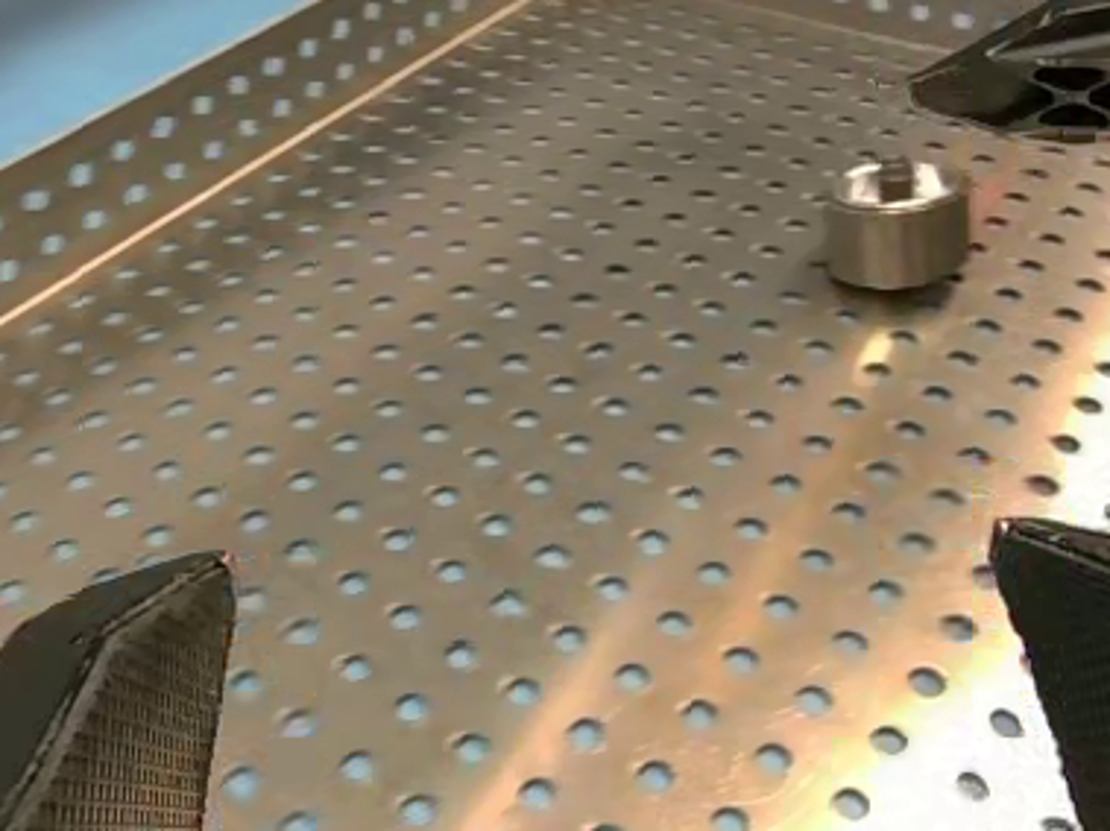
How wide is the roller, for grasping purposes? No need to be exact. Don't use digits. Three centimetres.
